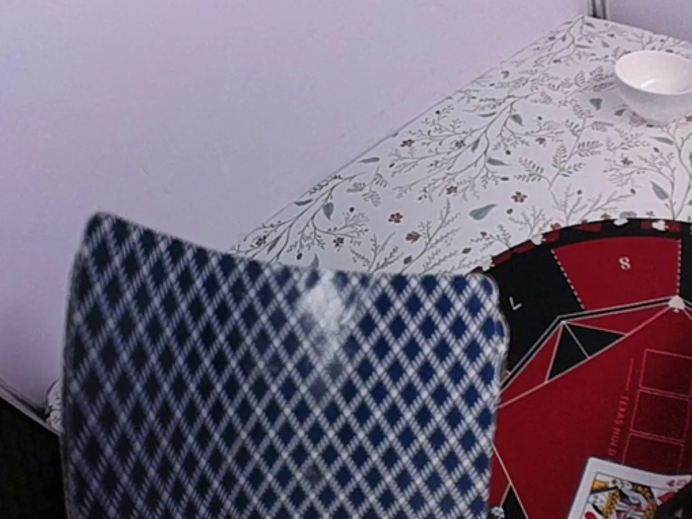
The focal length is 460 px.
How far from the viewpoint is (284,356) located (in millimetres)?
58

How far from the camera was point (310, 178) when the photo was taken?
2.011ft

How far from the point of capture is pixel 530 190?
48.4 cm

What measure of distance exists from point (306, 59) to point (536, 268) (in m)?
0.355

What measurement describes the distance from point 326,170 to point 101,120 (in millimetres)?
303

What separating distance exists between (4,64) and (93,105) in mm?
108

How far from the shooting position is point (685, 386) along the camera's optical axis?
0.289 metres

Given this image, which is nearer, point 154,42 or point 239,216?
point 154,42

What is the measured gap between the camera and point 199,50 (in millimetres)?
451

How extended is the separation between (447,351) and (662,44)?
2.716 feet

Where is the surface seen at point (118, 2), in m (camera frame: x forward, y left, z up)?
(0.378, 0.228, 0.260)

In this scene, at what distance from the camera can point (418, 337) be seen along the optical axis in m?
0.062

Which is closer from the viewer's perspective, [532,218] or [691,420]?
[691,420]

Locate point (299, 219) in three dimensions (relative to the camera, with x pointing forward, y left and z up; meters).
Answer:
(0.587, 0.059, 0.051)

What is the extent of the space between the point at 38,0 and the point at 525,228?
1.785 feet

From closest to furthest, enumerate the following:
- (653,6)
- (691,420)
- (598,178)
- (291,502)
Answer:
(291,502)
(691,420)
(598,178)
(653,6)

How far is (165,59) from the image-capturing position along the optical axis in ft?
1.428

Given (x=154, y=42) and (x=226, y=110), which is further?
(x=226, y=110)

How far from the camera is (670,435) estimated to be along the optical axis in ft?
0.888

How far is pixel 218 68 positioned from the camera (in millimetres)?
472

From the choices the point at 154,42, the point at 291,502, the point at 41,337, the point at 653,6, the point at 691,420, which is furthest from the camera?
the point at 653,6

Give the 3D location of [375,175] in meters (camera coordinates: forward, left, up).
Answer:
(0.593, -0.039, 0.108)

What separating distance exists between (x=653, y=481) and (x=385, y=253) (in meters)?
0.343
